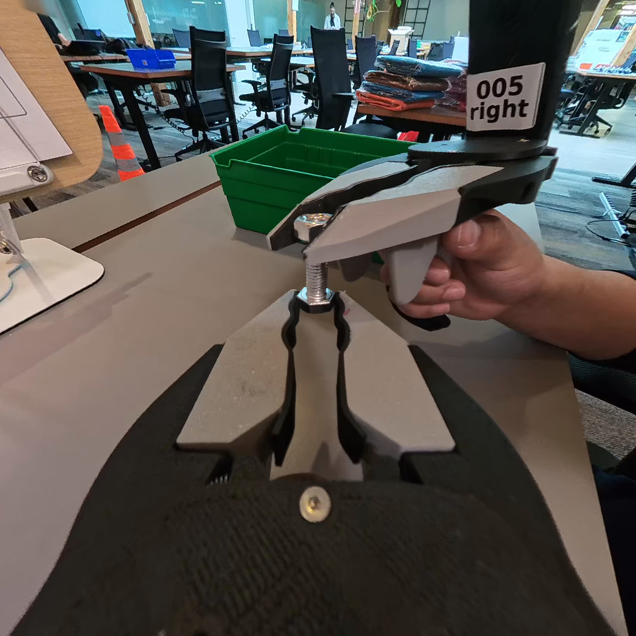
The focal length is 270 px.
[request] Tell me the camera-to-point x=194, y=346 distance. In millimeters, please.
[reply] 259 mm.
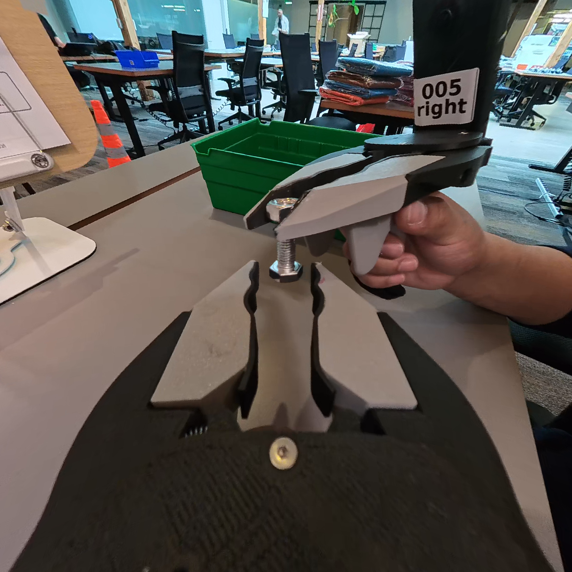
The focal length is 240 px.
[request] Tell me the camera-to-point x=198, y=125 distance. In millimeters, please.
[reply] 3326 mm.
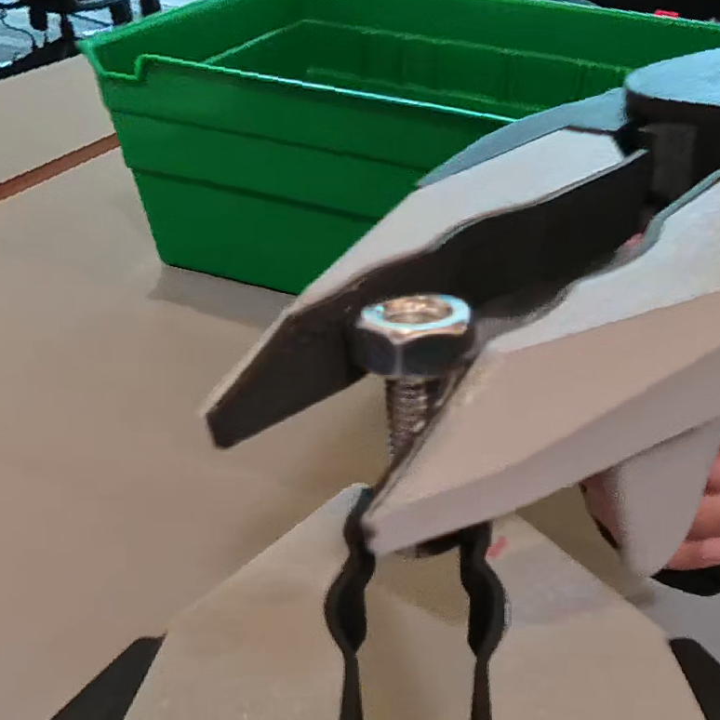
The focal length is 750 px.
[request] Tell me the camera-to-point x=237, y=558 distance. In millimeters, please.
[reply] 259 mm.
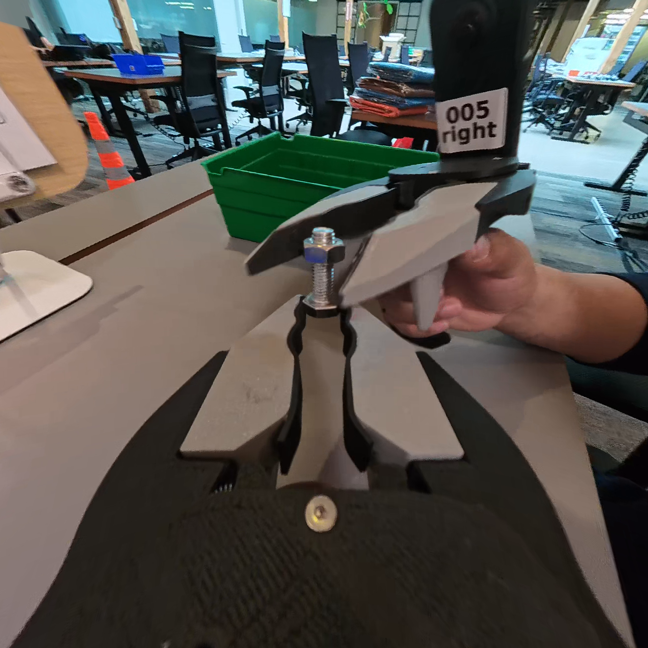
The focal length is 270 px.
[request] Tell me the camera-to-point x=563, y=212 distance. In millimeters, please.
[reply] 2512 mm.
